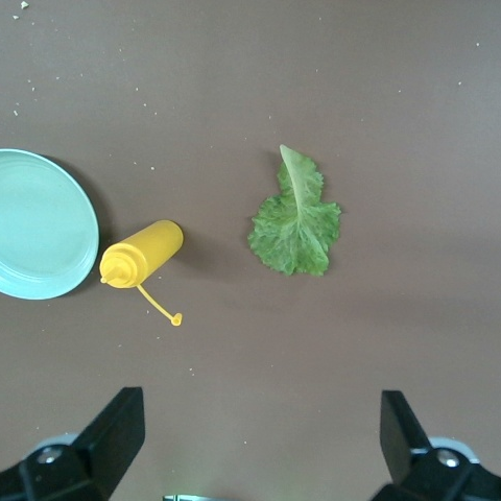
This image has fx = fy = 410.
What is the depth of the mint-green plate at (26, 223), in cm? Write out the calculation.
Real span ≈ 19.7 cm
Opposite edges: (27, 152), (27, 299)
Span in the image = 299 − 152 = 147 px
Distance from the camera = focal length × real span / span in the image = 410 × 19.7 / 147 = 54.9 cm
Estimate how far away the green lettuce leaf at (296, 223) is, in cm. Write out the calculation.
Real span ≈ 14.0 cm
Opposite edges: (279, 270), (317, 171)
Span in the image = √((317 − 279)² + (270 − 171)²) = 106 px
Distance from the camera = focal length × real span / span in the image = 410 × 14.0 / 106 = 54.2 cm
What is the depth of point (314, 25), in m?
0.469
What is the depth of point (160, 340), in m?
0.588
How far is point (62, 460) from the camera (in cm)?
10.4
